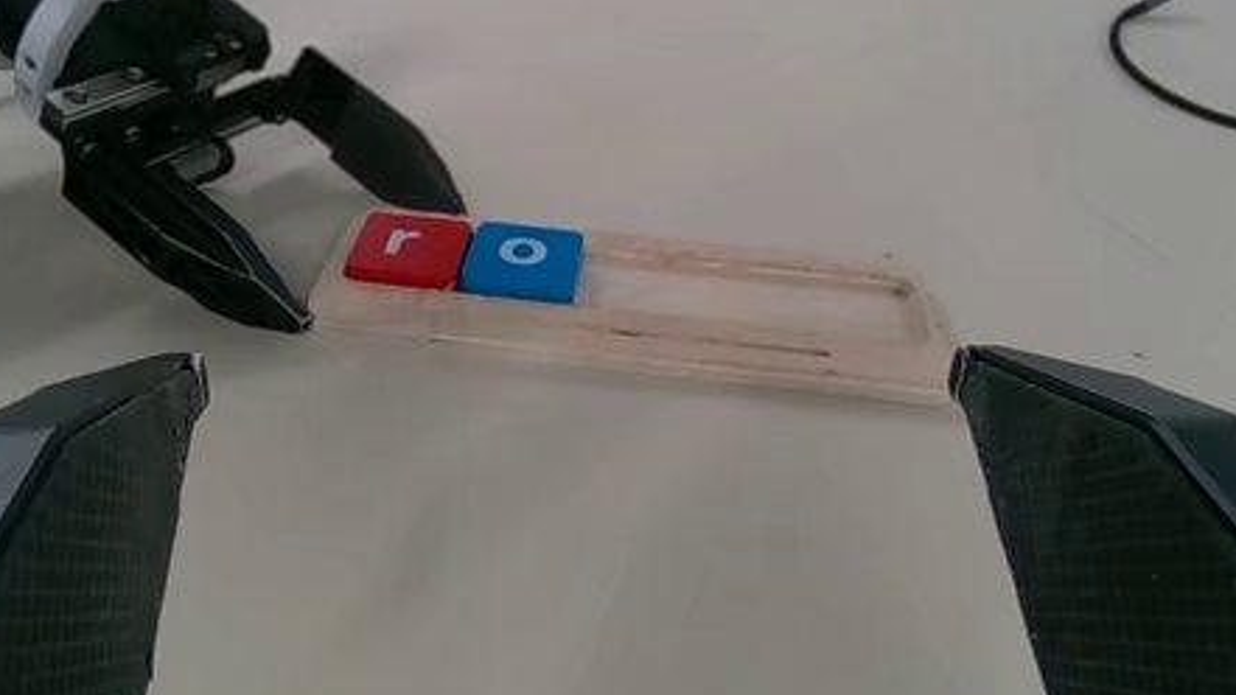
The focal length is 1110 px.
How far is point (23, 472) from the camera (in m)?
0.070
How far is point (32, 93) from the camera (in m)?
0.298
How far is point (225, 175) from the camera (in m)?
0.347
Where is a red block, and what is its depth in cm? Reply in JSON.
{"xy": [399, 250], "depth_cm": 33.0}
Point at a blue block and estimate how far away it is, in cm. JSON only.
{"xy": [519, 259], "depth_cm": 32.8}
